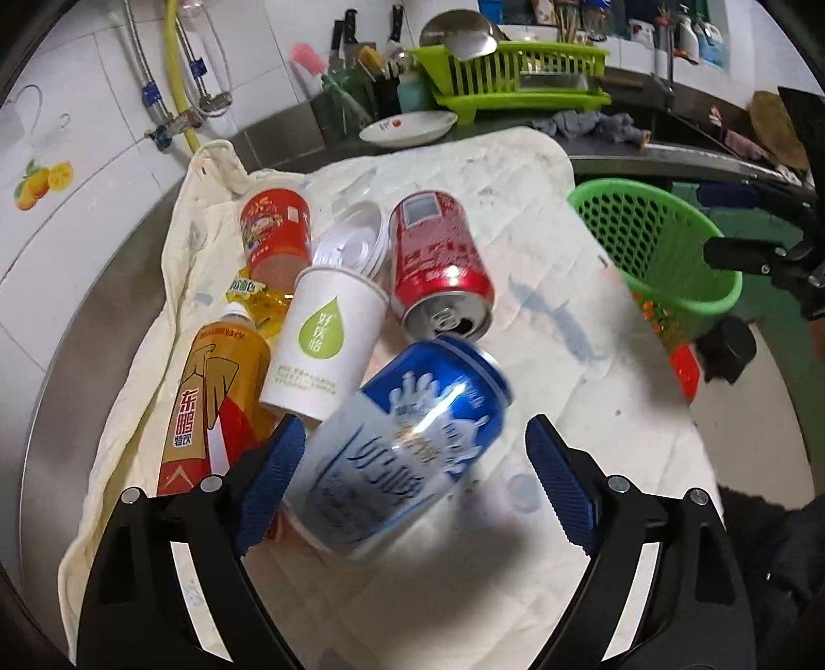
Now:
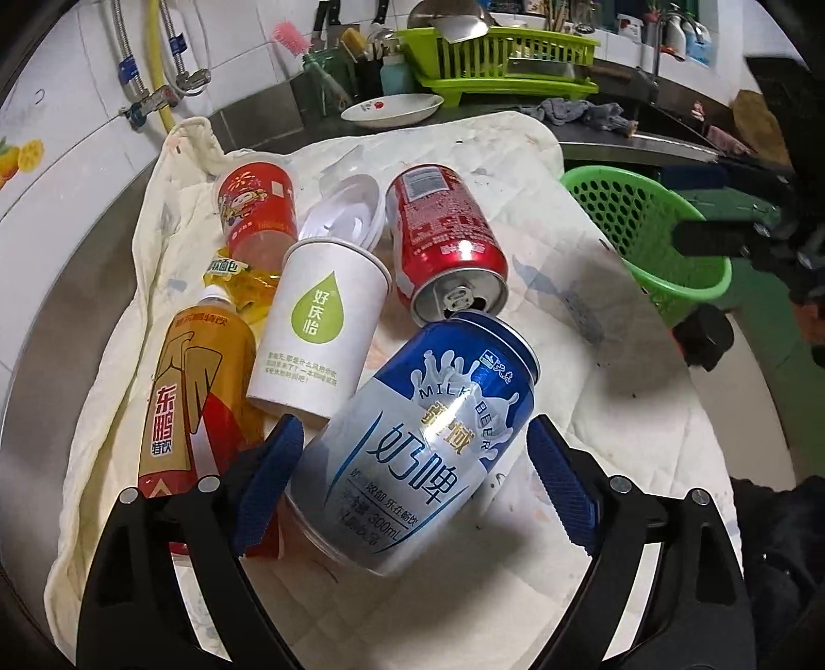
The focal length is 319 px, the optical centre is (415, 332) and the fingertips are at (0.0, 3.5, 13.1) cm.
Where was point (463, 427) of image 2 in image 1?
[431, 444]
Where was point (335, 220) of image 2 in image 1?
[346, 242]
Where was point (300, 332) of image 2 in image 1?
[305, 348]
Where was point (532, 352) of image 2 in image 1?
[504, 378]
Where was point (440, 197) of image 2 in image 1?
[432, 224]
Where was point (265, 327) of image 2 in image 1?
[277, 343]
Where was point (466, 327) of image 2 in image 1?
[444, 351]
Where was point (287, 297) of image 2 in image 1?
[296, 317]
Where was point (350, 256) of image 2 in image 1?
[351, 283]
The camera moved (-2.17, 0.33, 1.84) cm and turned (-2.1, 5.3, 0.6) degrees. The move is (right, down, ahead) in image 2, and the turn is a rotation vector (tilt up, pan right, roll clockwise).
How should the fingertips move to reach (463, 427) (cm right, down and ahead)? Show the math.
In image 1: (431, 444)
Lens distortion: small
Without the rotation = (431, 444) rotated by (2.1, -5.3, -0.6) degrees = (403, 431)
Shift in x = 403 − 463 = -60 px
Pixels from centre = 403 − 415 = -12 px
Depth = (focal length × move right − pixels from centre × move ahead) ÷ shift = (319 × (-2.17) − (-12) × 1.84) ÷ (-60) = (-692.23 − (-22.08)) ÷ (-60) = -670.15 ÷ (-60) = 11.2 cm
Right of the camera ≈ 1.8 cm
Down from the camera ≈ 3.5 cm
Offset = (right, down, depth) − fingertips = (1.8, 3.5, 11.2) − (0.0, 3.5, 13.1) = (1.8, 0.0, -1.9) cm
Between the fingers? yes
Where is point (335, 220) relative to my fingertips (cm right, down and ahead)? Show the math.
In image 1: (346, 242)
Lens distortion: too large to triangulate
Depth ≈ 25.6 cm
Right of the camera ≈ -6.9 cm
Down from the camera ≈ -9.7 cm
Offset = (right, down, depth) − fingertips = (-6.9, -9.7, 25.6) − (0.0, 3.5, 13.1) = (-6.9, -13.2, 12.5) cm
Between the fingers? no
